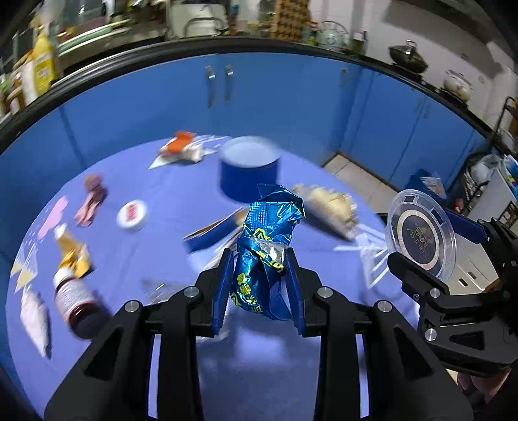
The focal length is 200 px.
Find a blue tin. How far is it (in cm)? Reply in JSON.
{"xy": [248, 169], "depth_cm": 20.5}
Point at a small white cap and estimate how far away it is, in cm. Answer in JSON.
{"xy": [131, 214], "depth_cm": 19.6}
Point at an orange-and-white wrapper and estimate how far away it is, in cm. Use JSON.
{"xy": [179, 150], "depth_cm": 26.3}
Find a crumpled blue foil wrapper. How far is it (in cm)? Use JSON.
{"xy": [266, 252], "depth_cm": 10.0}
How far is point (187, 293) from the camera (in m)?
0.073
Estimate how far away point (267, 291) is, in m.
0.100
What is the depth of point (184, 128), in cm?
44.4
